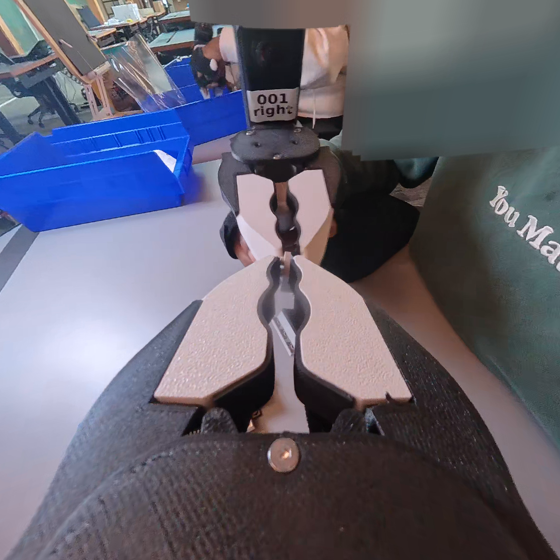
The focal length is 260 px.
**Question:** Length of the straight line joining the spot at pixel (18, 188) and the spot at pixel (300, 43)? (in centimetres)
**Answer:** about 47.1cm

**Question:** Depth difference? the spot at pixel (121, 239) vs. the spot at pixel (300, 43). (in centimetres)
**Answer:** about 26.3cm

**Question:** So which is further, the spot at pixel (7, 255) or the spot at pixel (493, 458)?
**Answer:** the spot at pixel (7, 255)

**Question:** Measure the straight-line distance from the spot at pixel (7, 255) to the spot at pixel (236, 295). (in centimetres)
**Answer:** about 54.3cm

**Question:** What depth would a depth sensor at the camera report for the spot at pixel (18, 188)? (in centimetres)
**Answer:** about 39.8cm

